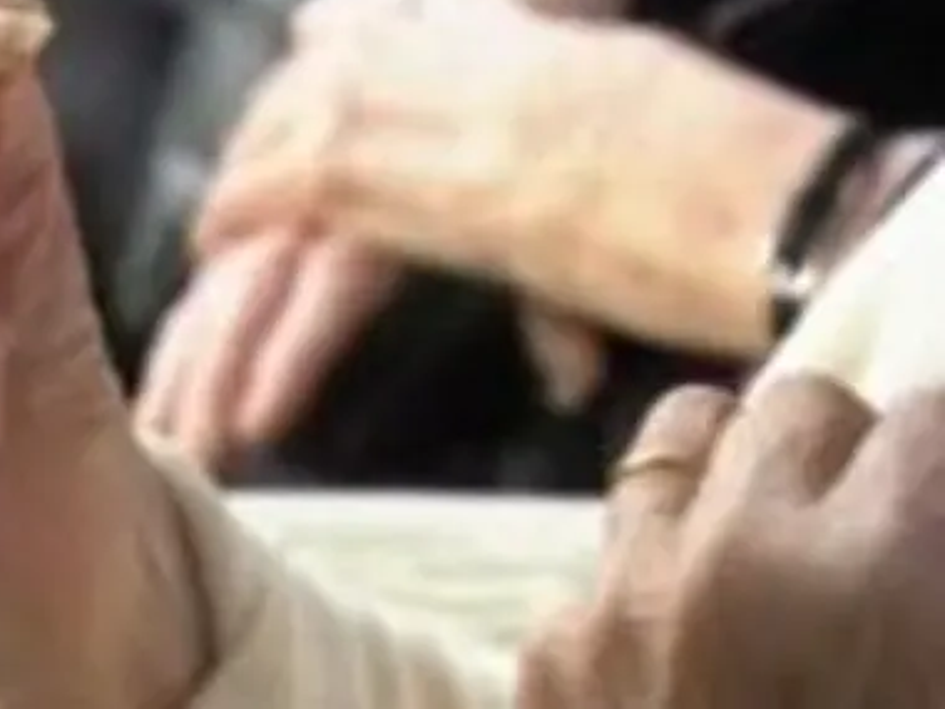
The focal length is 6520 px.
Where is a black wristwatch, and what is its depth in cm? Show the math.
Location: (814, 225)
Endpoints: (774, 334), (856, 123)
Size in the image = sqrt((856 - 774)^2 + (334 - 123)^2) = 226 px
Real size: about 6.0 cm
Depth = focal length * real size / size in the image = 6520 * 6.0 / 226 = 173.1 cm
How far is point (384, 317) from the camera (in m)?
1.814
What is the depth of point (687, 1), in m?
1.876
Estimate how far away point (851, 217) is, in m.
1.720
